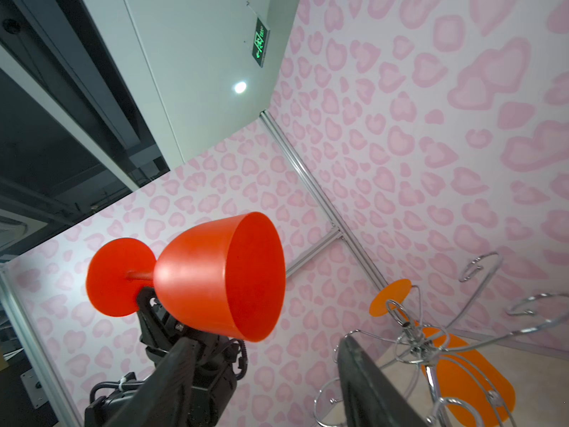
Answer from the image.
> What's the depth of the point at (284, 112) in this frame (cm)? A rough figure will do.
93cm
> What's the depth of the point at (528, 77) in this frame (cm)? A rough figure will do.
39cm
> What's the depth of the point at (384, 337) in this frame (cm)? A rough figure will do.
93cm
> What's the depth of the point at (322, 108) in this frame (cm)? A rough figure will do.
76cm
